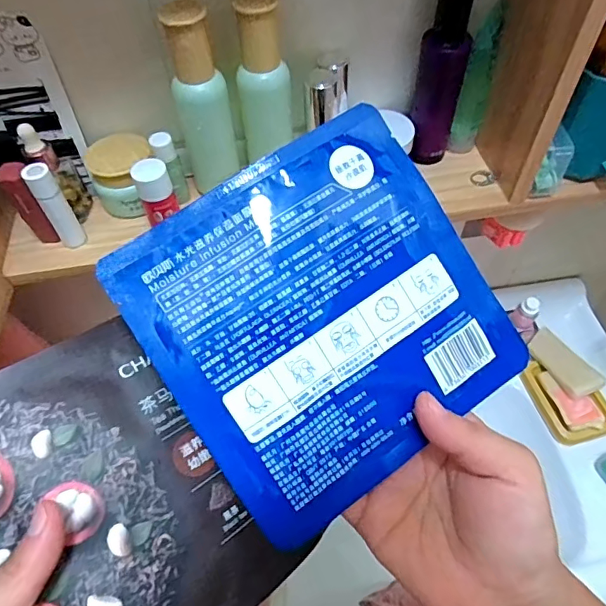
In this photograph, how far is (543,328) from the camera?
2.595ft

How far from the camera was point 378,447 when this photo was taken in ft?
0.760

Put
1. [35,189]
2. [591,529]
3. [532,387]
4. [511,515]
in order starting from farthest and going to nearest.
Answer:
[532,387]
[591,529]
[35,189]
[511,515]

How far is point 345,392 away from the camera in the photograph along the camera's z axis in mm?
226

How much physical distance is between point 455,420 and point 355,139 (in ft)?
0.461

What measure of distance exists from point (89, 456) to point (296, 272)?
0.131 m

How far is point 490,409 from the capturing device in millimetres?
777

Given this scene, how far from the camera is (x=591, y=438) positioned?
0.701m

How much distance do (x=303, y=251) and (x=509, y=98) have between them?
1.076 feet

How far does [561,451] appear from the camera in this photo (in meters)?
0.701

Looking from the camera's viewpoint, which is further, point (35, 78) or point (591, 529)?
point (591, 529)

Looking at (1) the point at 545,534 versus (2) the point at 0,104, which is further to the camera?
(2) the point at 0,104

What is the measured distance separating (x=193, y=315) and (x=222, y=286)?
0.060ft

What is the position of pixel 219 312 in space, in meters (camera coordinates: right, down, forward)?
(-0.038, 0.004, 0.219)

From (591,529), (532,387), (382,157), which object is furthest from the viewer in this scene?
(532,387)

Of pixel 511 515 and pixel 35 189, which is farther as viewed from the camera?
pixel 35 189

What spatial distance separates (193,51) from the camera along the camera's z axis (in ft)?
1.216

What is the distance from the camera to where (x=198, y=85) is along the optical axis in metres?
0.400

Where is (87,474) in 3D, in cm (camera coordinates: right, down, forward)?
(-10.1, 8.0, 22.7)

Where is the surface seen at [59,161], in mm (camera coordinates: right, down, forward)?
(-225, -130, 450)

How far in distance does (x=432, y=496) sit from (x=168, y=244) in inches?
6.99

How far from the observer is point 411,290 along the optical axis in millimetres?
233

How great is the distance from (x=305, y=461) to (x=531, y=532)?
102 mm
